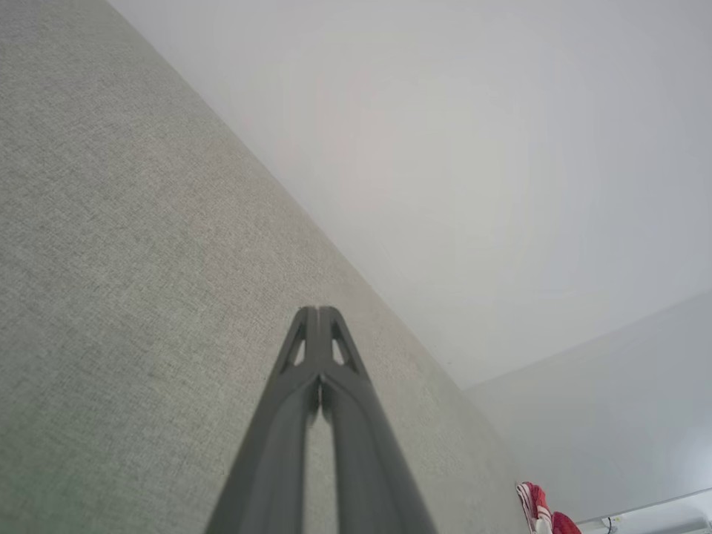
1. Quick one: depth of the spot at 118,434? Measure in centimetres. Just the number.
15
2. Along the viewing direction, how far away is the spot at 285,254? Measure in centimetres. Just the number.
34
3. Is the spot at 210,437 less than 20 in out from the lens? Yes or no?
Yes
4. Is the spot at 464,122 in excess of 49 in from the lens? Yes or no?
No
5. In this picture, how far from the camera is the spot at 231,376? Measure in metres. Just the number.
0.21
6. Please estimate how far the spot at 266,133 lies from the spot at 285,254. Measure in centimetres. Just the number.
30
